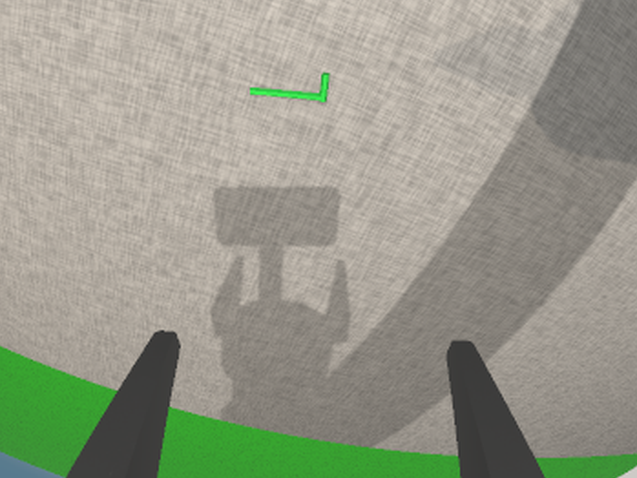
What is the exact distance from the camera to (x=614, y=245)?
34.2 centimetres

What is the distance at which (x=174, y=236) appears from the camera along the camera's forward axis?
339 millimetres

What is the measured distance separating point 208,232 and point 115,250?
9.1 cm

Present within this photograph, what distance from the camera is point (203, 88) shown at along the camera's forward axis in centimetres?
26.1

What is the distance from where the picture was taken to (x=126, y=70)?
25.1 centimetres

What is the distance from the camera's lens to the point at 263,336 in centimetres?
41.8

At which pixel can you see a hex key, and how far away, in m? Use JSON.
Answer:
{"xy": [296, 93], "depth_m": 0.259}

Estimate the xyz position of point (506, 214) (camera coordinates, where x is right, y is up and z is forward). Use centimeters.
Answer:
(14.5, 1.8, 32.1)

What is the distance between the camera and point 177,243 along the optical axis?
344mm

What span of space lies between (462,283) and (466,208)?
8.1 cm

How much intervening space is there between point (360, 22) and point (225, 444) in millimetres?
2617

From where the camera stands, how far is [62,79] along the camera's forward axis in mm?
252

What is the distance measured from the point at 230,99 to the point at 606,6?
25.3cm

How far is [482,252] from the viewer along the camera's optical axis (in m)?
0.346

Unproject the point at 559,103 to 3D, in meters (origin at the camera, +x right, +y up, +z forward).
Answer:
(0.164, 0.090, 0.260)
